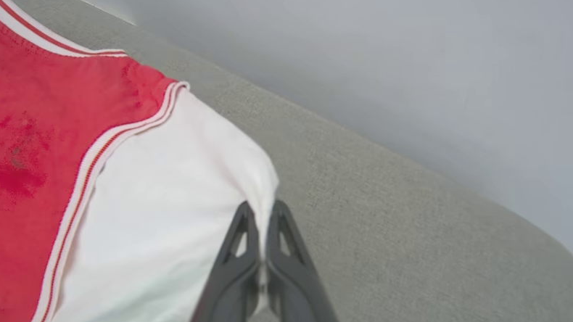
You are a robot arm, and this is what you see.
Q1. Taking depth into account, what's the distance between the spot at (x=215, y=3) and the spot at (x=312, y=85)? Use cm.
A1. ~17.3 centimetres

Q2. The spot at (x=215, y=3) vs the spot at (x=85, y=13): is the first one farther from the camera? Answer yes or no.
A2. yes

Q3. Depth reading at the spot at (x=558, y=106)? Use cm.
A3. ~40.5 centimetres

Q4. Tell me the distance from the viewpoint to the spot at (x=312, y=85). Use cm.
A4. ~52.2 centimetres

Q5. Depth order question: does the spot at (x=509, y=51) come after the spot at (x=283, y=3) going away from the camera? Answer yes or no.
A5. no

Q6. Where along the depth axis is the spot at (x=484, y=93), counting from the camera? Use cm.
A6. ~42.9 centimetres

